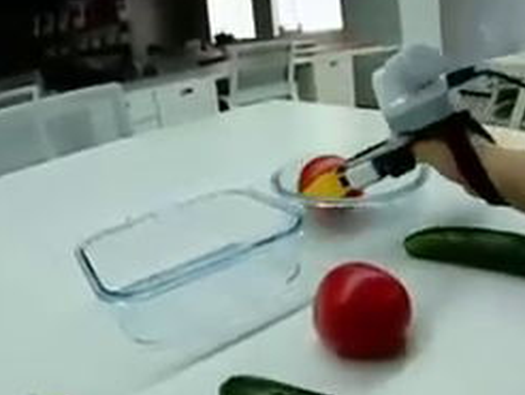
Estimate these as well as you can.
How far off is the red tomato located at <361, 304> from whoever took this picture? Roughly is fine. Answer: Estimated at 28 cm.
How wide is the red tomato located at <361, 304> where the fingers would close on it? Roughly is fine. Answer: My estimate is 7 cm.
